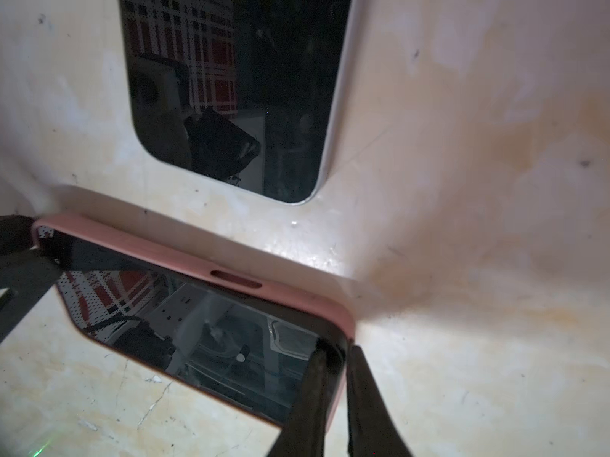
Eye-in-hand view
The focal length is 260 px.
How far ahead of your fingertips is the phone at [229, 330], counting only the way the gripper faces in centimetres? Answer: 2.2 centimeters
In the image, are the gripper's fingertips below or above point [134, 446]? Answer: above
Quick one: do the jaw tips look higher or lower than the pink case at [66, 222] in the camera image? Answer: lower
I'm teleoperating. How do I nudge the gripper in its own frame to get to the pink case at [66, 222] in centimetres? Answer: 11.8 centimeters left / 3.7 centimeters up / 4.0 centimeters forward
